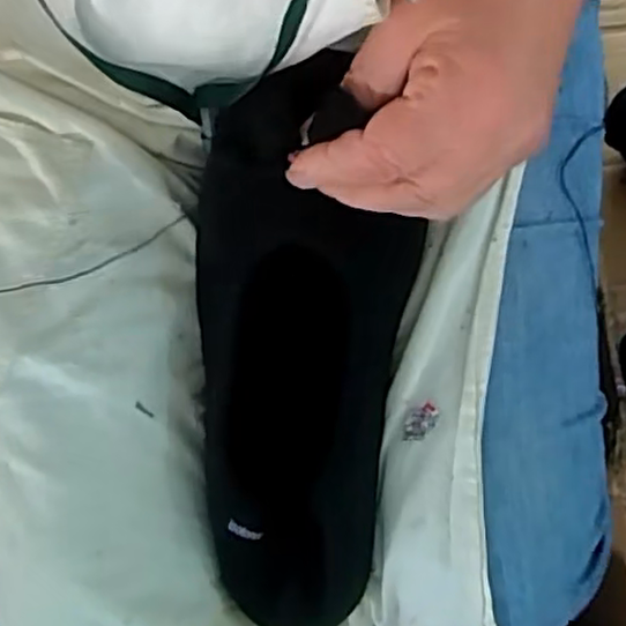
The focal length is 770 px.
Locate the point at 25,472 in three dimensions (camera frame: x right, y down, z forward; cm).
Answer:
(-12.3, 6.9, 32.7)

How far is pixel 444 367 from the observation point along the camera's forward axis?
33.9cm

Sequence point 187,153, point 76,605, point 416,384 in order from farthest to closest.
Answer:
point 187,153 → point 416,384 → point 76,605

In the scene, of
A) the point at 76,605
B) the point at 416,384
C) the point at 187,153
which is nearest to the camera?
the point at 76,605

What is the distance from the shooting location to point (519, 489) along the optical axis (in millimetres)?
327

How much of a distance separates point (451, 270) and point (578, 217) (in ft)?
0.236

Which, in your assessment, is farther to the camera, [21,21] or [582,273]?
[582,273]

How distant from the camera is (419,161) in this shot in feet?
0.890

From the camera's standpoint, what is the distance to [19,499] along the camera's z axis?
12.87 inches

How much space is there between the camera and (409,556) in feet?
1.100

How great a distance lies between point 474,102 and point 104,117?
17.9 cm

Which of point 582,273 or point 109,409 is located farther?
point 582,273

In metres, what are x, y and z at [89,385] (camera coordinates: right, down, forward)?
(-0.097, 0.031, 0.333)

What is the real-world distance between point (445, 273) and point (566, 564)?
0.446 ft

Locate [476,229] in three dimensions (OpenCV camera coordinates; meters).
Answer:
(0.073, -0.037, 0.347)

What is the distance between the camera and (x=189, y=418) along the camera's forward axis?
350 mm

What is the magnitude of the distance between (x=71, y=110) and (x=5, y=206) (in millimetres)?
53

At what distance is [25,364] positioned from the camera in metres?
0.332

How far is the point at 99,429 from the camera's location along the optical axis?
12.96 inches

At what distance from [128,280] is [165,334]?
0.097 ft

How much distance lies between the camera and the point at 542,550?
1.063ft

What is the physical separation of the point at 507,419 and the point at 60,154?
0.232 metres

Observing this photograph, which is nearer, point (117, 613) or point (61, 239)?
point (117, 613)
